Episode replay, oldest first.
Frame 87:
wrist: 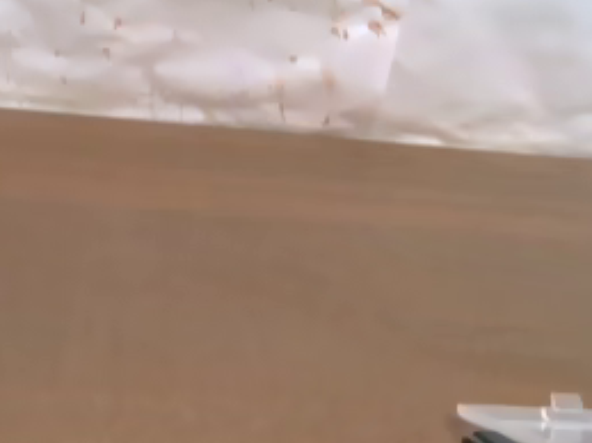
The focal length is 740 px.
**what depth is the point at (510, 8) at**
651 millimeters

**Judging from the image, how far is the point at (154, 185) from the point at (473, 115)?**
313 millimeters

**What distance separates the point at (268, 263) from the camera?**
462 millimeters

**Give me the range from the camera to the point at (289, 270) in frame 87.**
460 millimeters

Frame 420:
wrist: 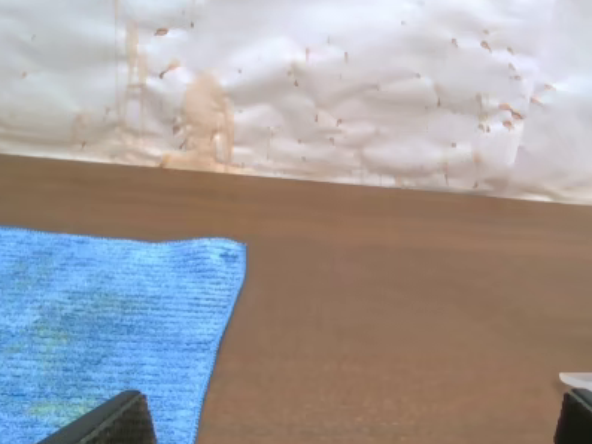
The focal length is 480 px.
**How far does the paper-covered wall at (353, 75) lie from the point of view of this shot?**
564 millimeters

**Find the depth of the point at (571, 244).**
512 millimeters

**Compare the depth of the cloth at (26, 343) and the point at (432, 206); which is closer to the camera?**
the cloth at (26, 343)

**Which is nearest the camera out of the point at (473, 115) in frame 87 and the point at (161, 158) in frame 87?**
the point at (161, 158) in frame 87

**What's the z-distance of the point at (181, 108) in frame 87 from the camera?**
614 millimeters

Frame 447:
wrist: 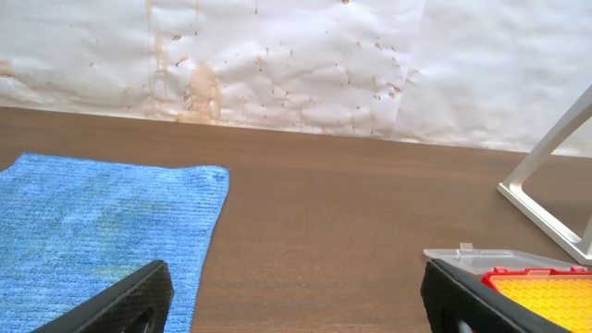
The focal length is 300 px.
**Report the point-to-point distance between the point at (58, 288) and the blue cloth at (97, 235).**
66 millimeters

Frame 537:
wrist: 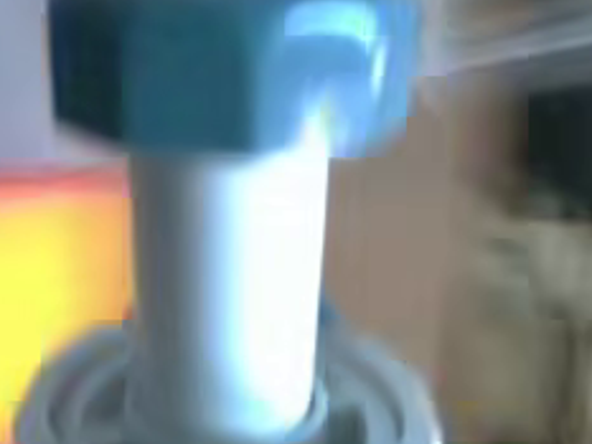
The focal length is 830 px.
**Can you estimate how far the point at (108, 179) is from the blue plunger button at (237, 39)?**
239 millimeters

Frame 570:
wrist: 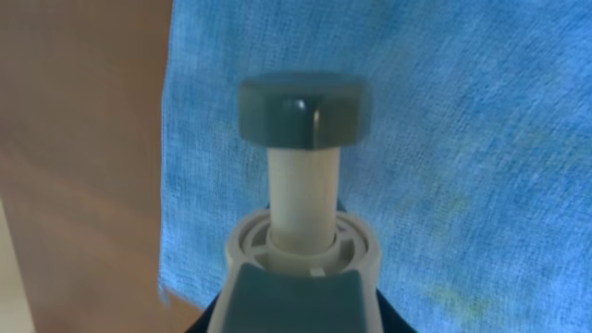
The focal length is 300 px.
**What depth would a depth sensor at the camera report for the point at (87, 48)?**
201 millimeters

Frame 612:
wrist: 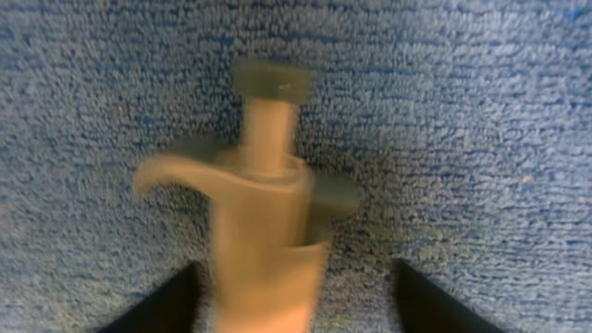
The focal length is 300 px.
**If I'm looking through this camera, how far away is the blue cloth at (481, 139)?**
82 millimeters

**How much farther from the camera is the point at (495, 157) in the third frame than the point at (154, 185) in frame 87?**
114 millimeters

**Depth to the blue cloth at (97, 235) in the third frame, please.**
316 millimeters

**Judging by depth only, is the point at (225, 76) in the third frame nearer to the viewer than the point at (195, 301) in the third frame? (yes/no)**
no

